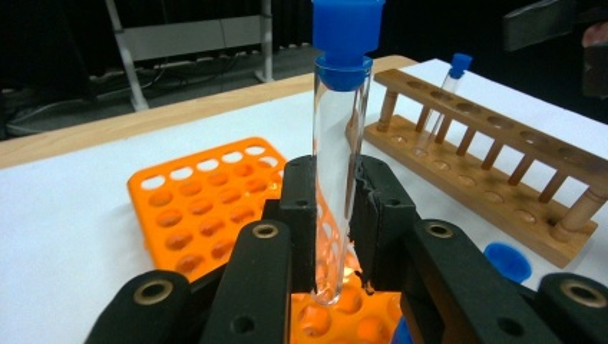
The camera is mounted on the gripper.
[INFO] farthest of the surface at column 82, row 40 and the wooden rack at column 488, row 165: The surface at column 82, row 40.
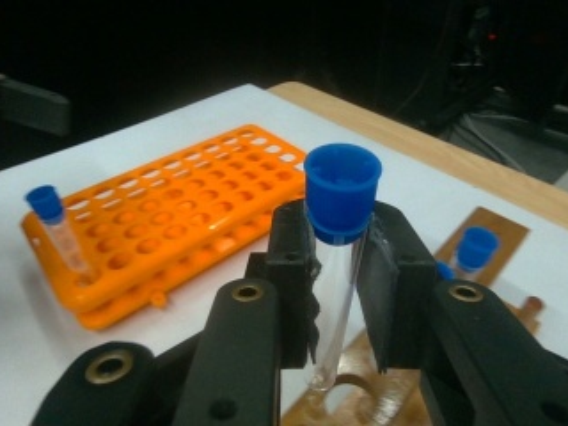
[INFO] farthest of the surface at column 174, row 219 and the blue-capped tube at column 338, row 258: The surface at column 174, row 219.
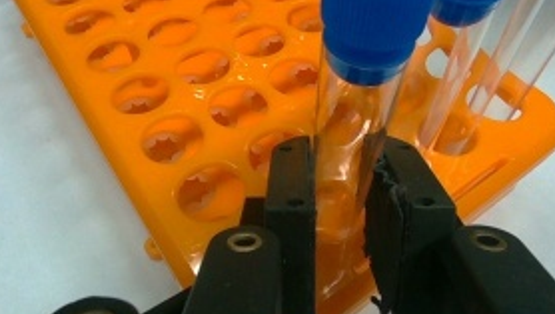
[INFO] farthest of the surface at column 302, row 297 and the capped tube at column 366, row 71: The surface at column 302, row 297.
